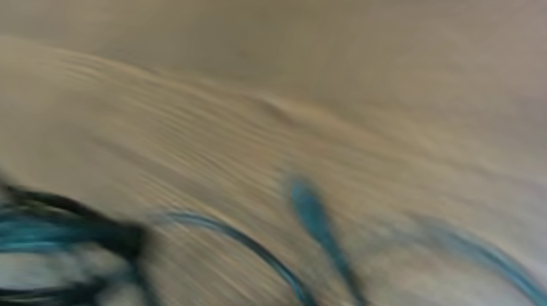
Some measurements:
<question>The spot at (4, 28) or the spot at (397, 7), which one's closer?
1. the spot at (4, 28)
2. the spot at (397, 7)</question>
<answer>2. the spot at (397, 7)</answer>
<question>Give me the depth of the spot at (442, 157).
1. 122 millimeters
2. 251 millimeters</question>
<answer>2. 251 millimeters</answer>
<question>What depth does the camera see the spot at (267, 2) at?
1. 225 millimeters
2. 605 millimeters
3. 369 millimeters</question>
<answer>3. 369 millimeters</answer>
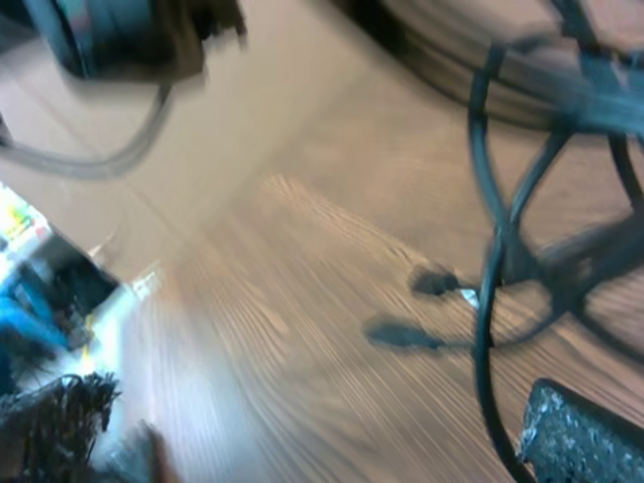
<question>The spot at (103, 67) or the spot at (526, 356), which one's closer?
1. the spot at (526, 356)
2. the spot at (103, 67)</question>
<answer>2. the spot at (103, 67)</answer>
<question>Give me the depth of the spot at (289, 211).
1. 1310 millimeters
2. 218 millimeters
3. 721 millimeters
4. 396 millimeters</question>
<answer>3. 721 millimeters</answer>
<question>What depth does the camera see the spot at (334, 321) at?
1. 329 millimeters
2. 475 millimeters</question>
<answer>2. 475 millimeters</answer>
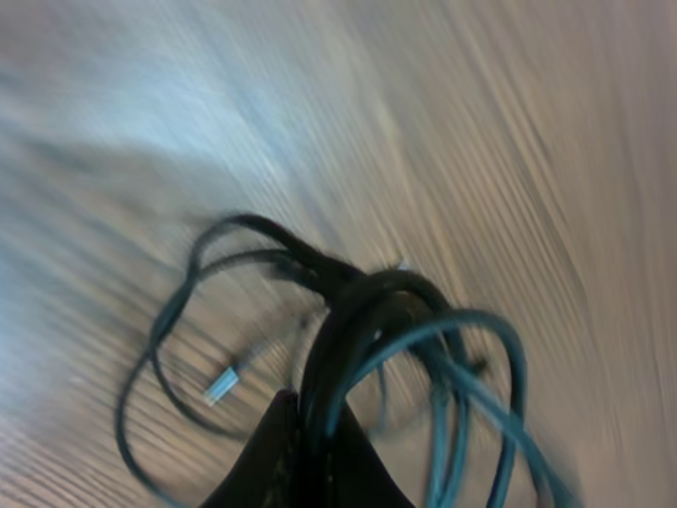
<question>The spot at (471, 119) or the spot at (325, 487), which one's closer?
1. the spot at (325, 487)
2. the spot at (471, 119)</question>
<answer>1. the spot at (325, 487)</answer>
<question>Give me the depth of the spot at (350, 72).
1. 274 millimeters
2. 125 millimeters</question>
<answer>1. 274 millimeters</answer>
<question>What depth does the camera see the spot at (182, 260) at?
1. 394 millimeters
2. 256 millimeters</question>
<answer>2. 256 millimeters</answer>
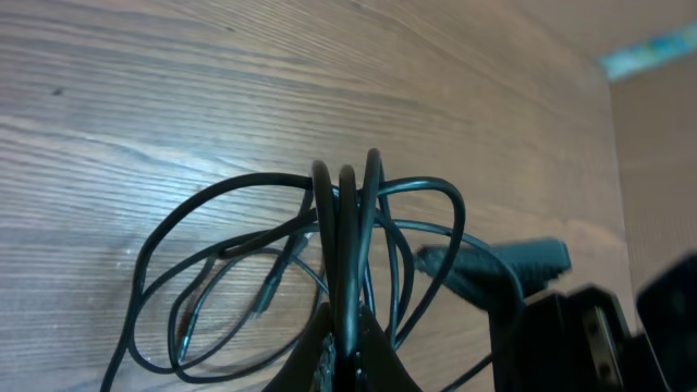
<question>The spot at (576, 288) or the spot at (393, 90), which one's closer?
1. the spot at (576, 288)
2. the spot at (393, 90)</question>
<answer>2. the spot at (393, 90)</answer>
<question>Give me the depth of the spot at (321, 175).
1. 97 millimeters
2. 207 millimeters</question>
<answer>1. 97 millimeters</answer>
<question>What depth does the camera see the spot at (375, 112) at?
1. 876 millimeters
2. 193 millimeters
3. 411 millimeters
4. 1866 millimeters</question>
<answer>3. 411 millimeters</answer>
